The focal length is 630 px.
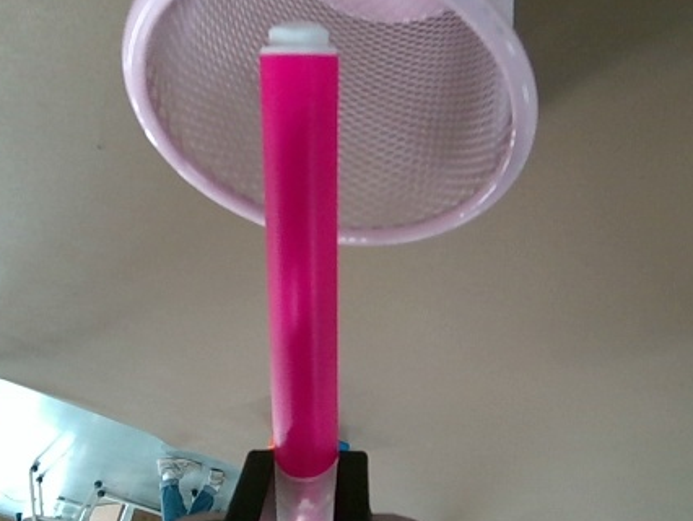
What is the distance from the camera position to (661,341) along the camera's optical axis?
37.5cm

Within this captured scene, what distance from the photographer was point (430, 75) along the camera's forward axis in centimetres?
19.5

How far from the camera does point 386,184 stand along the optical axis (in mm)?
176

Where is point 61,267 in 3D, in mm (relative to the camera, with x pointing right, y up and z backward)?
(-191, -5, -420)

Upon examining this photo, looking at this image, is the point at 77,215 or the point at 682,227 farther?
the point at 77,215

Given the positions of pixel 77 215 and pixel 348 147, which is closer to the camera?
pixel 348 147

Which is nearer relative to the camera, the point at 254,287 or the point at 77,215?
the point at 77,215

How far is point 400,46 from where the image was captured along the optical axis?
0.208 meters

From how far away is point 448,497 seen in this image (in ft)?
2.526

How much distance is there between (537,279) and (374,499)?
590 millimetres

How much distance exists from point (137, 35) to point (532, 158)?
0.609 feet

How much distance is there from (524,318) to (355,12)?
23.0 cm

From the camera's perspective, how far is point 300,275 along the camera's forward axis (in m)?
0.123

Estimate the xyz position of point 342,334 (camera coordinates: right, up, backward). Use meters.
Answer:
(-0.003, -0.051, -0.436)

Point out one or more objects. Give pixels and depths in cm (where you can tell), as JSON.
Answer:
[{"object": "pink marker", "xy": [303, 261], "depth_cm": 12.1}, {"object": "pale pink cup", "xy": [470, 48]}]

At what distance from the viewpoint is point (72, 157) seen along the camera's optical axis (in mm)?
316

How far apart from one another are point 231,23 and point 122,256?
0.254 metres

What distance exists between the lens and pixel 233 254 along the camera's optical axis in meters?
0.371
